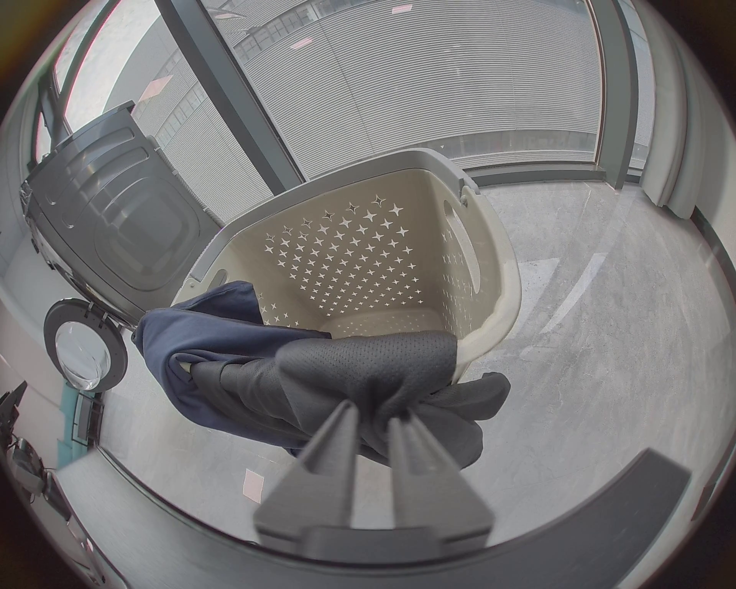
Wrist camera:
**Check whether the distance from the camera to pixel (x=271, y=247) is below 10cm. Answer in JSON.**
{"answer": false}

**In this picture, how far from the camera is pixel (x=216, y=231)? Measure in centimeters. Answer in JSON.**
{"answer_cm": 54.0}

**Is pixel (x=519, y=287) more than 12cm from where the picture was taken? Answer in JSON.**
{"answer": false}

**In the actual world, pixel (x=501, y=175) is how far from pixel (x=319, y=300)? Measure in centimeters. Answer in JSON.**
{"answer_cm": 85.3}

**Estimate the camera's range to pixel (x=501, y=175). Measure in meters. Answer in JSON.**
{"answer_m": 0.649}

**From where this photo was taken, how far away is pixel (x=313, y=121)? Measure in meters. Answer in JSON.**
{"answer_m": 0.619}

